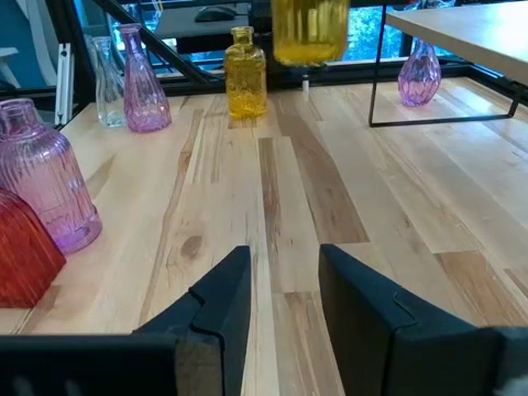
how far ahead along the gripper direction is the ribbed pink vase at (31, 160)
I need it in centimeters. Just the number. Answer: 17.0
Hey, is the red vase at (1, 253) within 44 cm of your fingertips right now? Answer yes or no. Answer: yes
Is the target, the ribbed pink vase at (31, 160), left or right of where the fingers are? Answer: left
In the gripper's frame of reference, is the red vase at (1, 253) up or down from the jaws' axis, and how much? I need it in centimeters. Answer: 6.7 down
